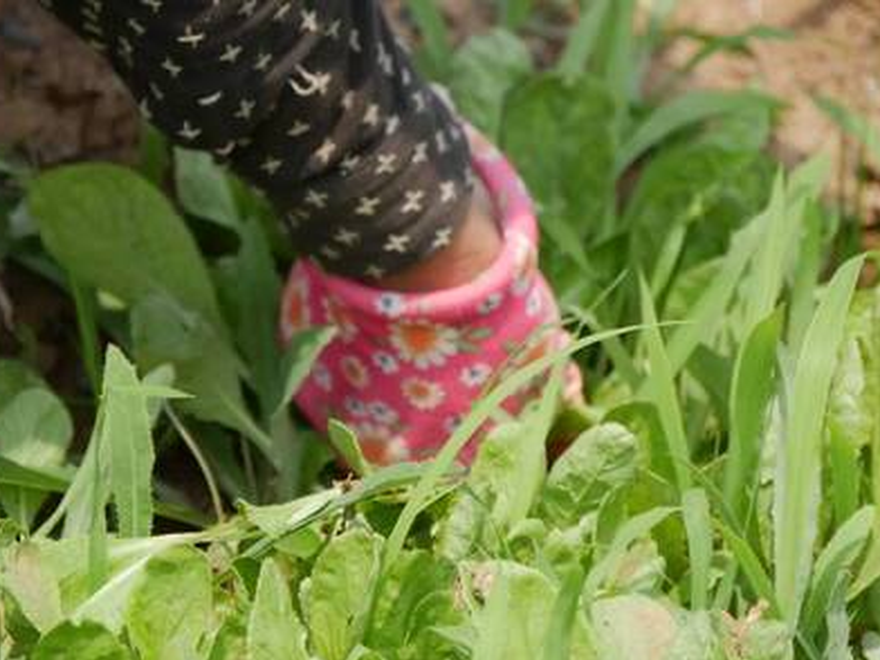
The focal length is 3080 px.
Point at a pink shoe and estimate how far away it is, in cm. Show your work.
Position in the image: (429, 337)
Edge pixels: (313, 423), (537, 254)
Size in the image = √((537 - 313)² + (423 - 254)²) = 281 px
True size ≈ 7.4 cm
Distance = focal length · true size / size in the image = 3080 · 7.4 / 281 = 81.1 cm
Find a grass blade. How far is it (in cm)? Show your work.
Position in the image: (807, 445)
Edge pixels: (784, 616), (847, 261)
Size in the image = √((847 - 784)² + (616 - 261)²) = 361 px
True size ≈ 8.5 cm
Distance = focal length · true size / size in the image = 3080 · 8.5 / 361 = 72.5 cm
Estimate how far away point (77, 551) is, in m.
0.722
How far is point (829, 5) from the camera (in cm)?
101.8
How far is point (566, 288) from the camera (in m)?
0.870
